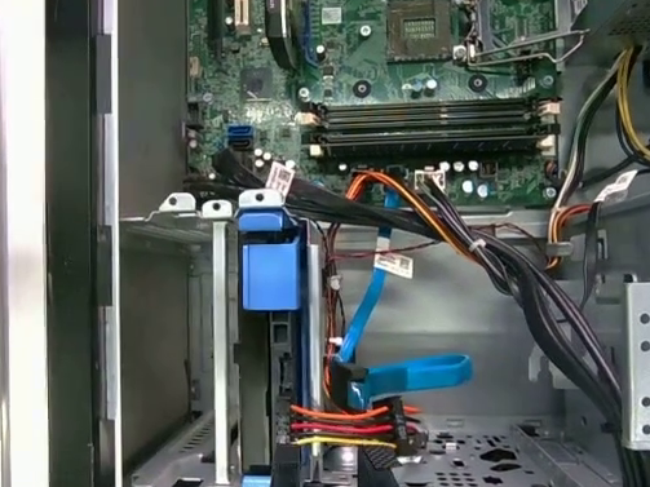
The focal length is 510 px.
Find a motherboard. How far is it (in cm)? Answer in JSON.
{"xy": [408, 65], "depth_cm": 34.2}
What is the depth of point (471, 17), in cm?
33.1
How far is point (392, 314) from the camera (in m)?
0.360
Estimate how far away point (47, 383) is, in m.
0.199
